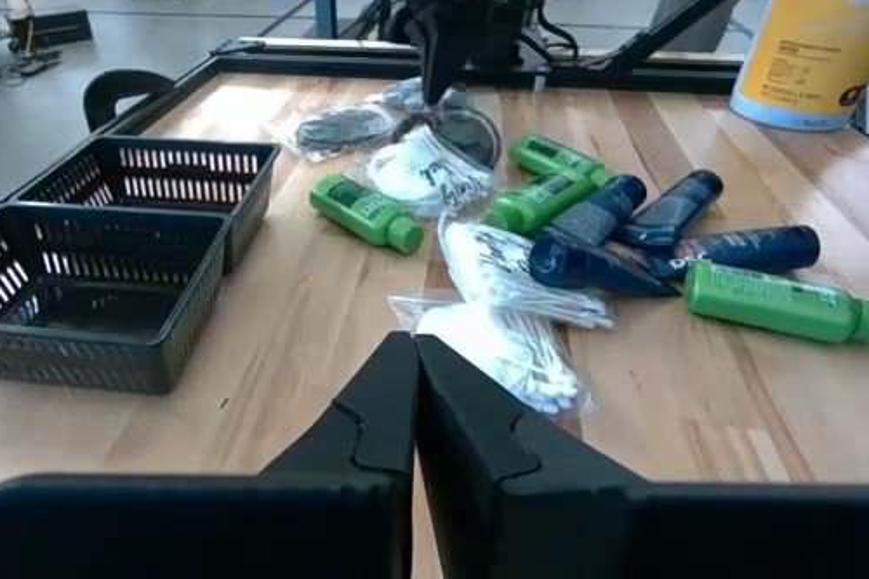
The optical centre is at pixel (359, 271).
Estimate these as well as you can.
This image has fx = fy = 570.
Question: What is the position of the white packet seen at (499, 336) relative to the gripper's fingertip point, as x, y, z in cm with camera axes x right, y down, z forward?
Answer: (6.6, 1.7, 19.5)

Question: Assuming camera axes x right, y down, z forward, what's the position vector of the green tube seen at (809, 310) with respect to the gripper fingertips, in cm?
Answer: (24.9, 0.4, 21.0)

